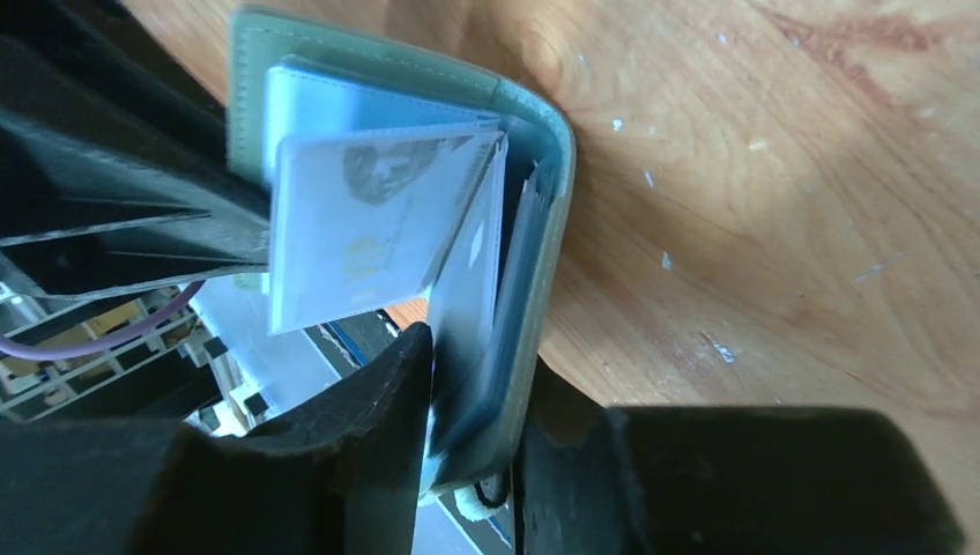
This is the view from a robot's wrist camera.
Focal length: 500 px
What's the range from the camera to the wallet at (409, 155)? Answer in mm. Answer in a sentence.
The depth is 106 mm.

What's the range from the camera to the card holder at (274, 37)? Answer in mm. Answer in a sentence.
The depth is 102 mm.

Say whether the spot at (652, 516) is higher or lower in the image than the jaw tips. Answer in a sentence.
The spot at (652, 516) is lower in the image.

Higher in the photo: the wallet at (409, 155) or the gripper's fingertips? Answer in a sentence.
The wallet at (409, 155) is higher in the photo.

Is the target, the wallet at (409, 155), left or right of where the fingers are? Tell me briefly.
Hmm, left.

